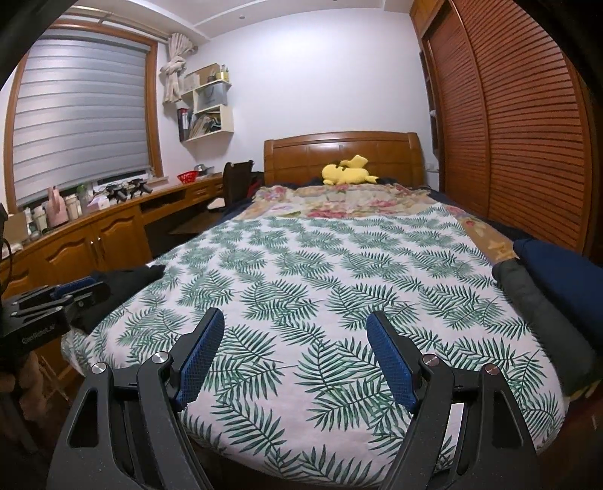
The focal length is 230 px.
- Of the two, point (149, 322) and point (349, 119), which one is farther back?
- Point (349, 119)
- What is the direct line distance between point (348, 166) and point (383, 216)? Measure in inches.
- 38.8 inches
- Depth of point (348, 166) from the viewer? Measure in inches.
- 73.4 inches
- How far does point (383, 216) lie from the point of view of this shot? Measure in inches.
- 41.6 inches
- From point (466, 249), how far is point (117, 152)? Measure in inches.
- 91.0 inches
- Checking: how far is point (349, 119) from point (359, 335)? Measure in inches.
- 82.6 inches
